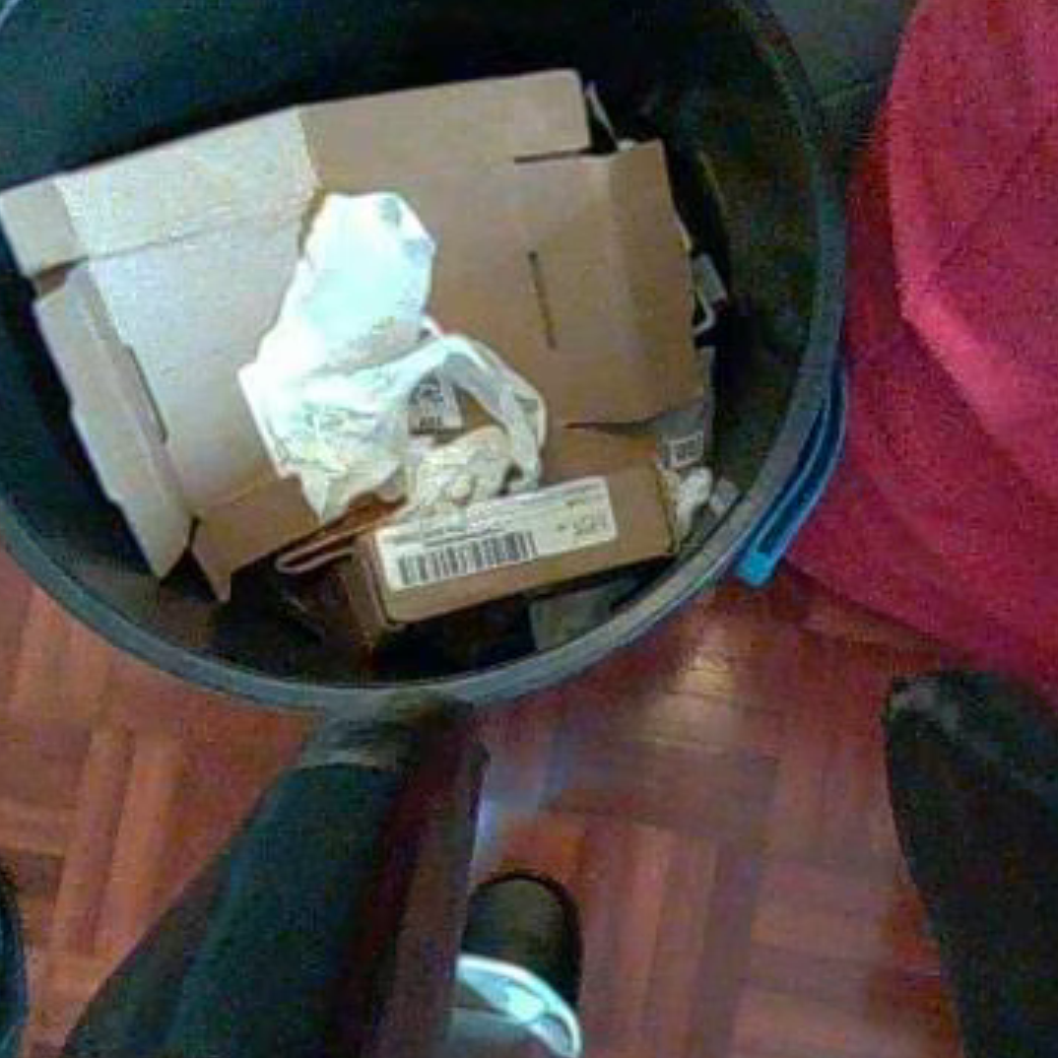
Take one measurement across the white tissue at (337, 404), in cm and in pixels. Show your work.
Physical span ≈ 8.7 cm
Endpoints: (269, 451), (440, 335)
Apparent span = √((440 − 269)² + (451 − 335)²) = 207 px
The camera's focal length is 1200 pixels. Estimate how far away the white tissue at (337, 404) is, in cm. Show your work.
Distance = focal length × physical span / apparent span = 1200 × 8.7 / 207 = 50.4 cm
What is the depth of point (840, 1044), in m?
0.648
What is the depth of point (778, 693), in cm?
65.4
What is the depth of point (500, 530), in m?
0.488
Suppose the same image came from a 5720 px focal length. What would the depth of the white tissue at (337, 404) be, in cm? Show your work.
Distance = focal length × physical span / apparent span = 5720 × 8.7 / 207 = 240.4 cm
